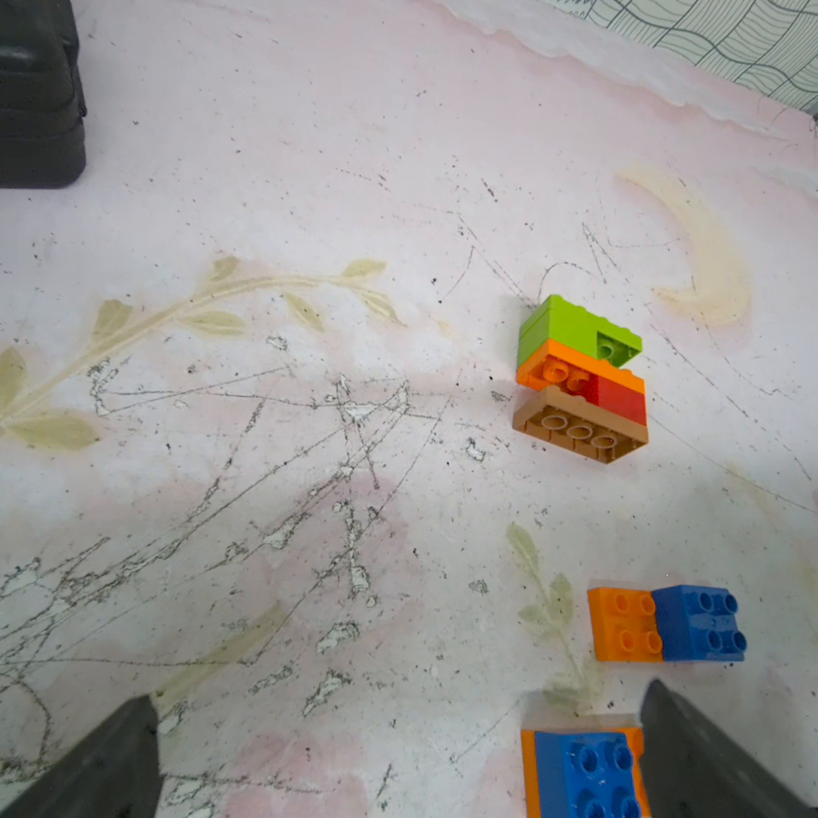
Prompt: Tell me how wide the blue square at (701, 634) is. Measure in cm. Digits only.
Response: 3.7

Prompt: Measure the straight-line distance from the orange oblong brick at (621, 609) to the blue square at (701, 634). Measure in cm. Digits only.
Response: 3.6

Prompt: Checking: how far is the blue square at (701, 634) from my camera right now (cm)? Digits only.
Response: 23.4

